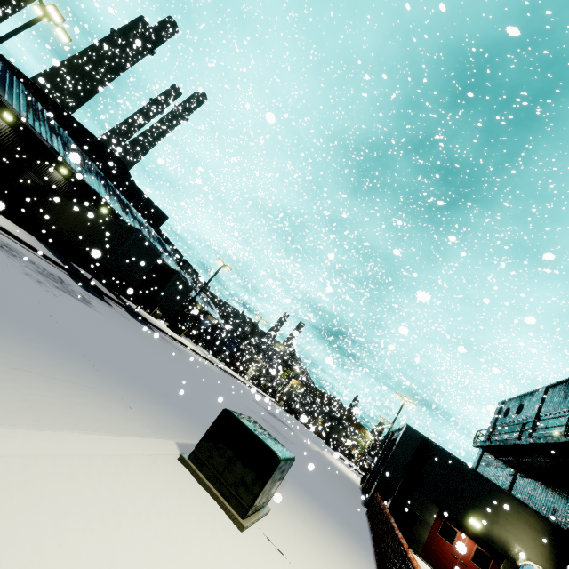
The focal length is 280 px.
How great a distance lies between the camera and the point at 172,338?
87.9 ft

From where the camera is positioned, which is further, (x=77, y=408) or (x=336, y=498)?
(x=336, y=498)

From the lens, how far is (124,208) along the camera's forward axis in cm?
2875

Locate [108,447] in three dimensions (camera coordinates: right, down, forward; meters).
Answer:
(-2.21, 2.06, 3.59)

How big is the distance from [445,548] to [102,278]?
1483 inches

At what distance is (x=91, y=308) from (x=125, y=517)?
12.4m

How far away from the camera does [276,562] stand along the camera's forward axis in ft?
13.2

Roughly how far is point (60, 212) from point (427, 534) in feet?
97.8

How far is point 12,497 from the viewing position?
2189 mm

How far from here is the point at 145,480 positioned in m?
3.57

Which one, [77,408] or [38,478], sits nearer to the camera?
[38,478]

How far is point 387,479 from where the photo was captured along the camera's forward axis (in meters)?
15.6

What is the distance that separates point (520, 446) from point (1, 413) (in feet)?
70.5

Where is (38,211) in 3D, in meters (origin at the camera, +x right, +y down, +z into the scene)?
(-18.09, -5.40, 20.94)

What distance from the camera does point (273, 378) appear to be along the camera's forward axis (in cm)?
6725

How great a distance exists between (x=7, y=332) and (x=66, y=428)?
270 centimetres

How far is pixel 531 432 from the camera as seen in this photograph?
70.7 ft

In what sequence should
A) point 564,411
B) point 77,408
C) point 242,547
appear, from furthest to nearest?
point 564,411 → point 77,408 → point 242,547

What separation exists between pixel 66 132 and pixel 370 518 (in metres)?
32.3

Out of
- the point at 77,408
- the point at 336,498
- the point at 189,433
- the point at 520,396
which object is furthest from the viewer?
the point at 520,396

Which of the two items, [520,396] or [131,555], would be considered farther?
[520,396]

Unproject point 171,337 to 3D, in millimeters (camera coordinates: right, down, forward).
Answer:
(-10583, 4939, 26562)

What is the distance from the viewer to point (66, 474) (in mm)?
2771
